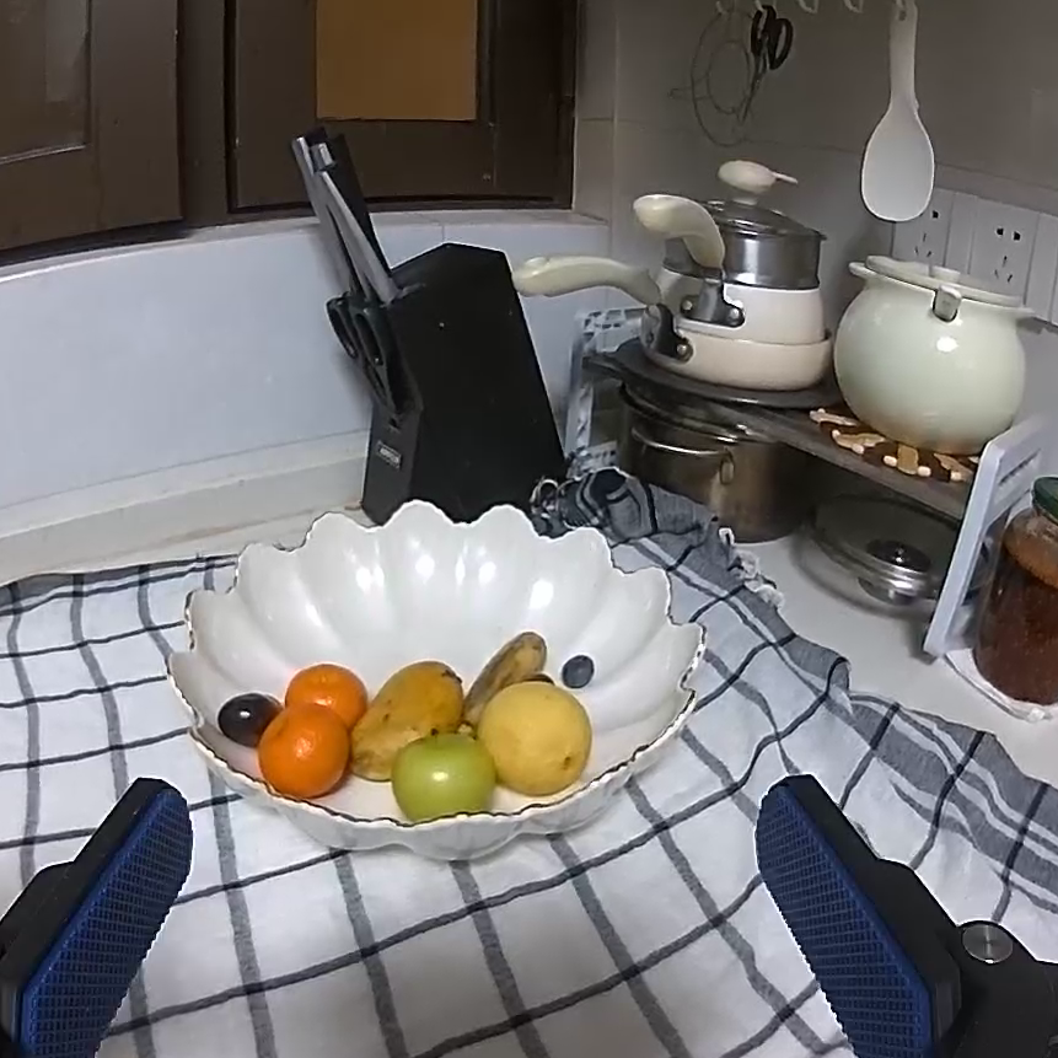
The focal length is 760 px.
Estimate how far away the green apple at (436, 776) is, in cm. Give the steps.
True span ≈ 4.8 cm
Edge pixels: (391, 784), (494, 766)
Span in the image = √((494 - 391)² + (784 - 766)²) = 105 px
Distance = focal length · true span / span in the image = 760 · 4.8 / 105 = 34.7 cm
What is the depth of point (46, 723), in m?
0.416
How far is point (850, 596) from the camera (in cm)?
56.7
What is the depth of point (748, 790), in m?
0.383
